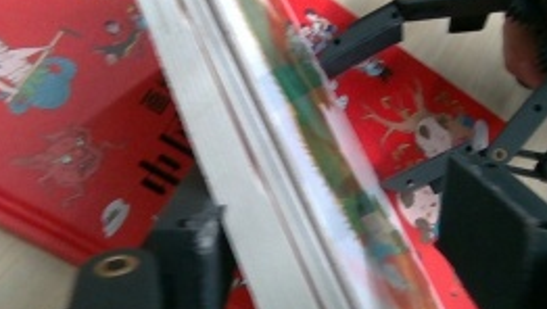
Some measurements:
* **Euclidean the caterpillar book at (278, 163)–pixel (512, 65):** 19.2 cm
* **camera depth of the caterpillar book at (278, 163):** 9.0 cm
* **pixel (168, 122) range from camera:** 17.8 cm
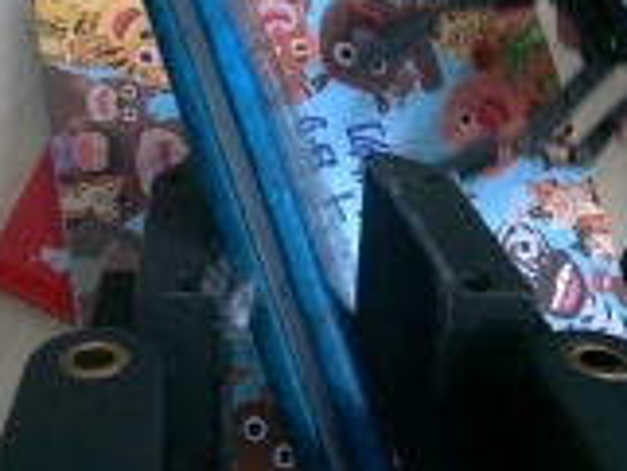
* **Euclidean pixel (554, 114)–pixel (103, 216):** 18.6 cm
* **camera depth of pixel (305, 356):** 8.5 cm
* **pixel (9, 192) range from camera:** 34.9 cm
